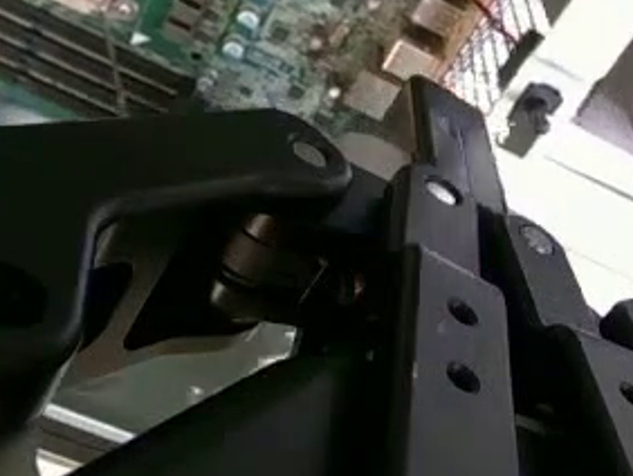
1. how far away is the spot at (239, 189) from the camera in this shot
Close to 0.099 meters.
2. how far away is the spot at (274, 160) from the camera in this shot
Close to 0.105 meters.
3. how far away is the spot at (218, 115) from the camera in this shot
Close to 0.108 meters.
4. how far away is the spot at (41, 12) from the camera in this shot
Close to 0.356 meters.
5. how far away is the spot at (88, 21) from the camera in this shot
Close to 0.359 meters.
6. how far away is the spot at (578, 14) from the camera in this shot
Close to 0.185 meters.
